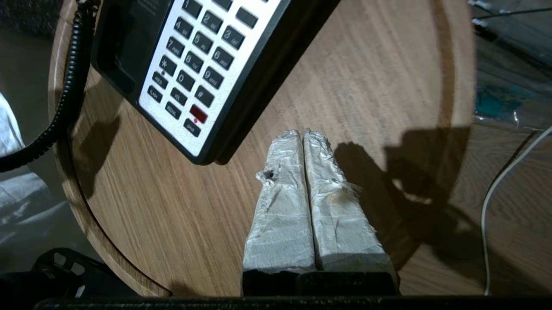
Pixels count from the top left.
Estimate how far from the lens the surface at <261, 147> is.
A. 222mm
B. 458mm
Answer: A
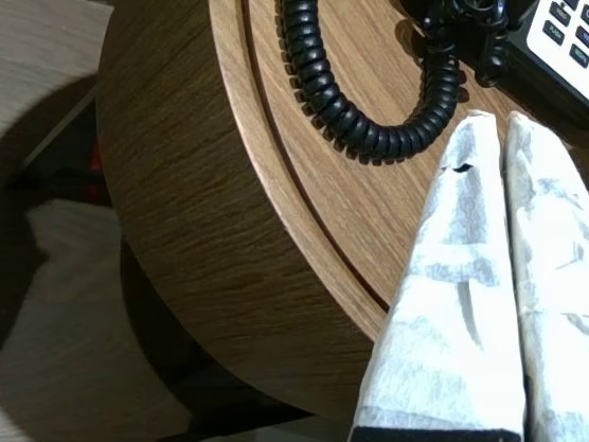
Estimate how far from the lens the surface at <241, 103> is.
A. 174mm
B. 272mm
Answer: B
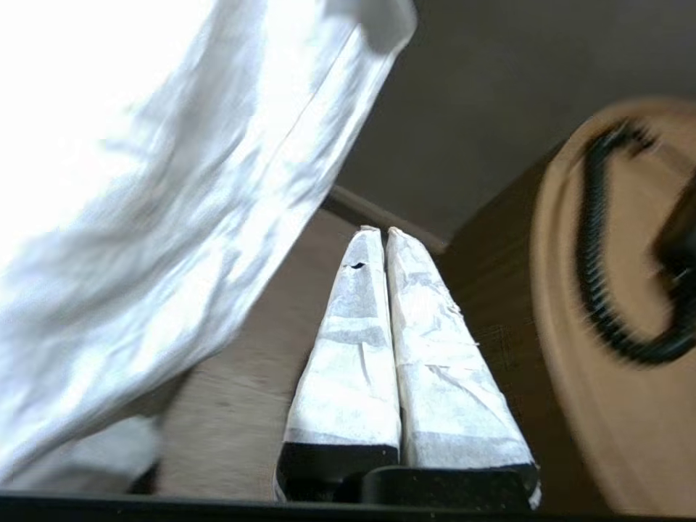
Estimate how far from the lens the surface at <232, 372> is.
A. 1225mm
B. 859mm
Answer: B
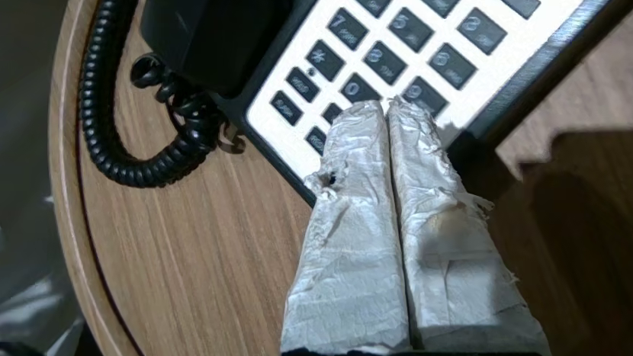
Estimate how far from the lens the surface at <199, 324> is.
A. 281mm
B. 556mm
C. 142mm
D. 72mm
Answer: A
